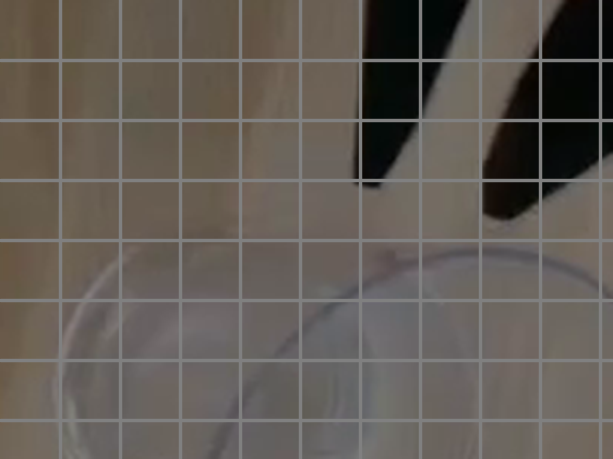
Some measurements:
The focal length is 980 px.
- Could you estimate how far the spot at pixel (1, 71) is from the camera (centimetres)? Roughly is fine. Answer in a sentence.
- Looking through the camera, the spot at pixel (1, 71) is about 17 cm away.
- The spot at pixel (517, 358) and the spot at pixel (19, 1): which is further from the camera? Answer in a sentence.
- Of the spot at pixel (517, 358) and the spot at pixel (19, 1), the more remote from the camera is the spot at pixel (517, 358).
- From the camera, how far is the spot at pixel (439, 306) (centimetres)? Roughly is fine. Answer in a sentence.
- Looking through the camera, the spot at pixel (439, 306) is about 23 cm away.
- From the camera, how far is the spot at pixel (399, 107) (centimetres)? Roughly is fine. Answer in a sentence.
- The z-distance from the camera to the spot at pixel (399, 107) is 14 cm.
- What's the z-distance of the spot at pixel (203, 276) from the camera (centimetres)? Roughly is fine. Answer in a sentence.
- The z-distance from the camera to the spot at pixel (203, 276) is 19 cm.
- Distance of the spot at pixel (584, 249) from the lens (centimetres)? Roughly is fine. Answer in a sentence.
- From where the picture was taken, the spot at pixel (584, 249) is about 24 cm away.
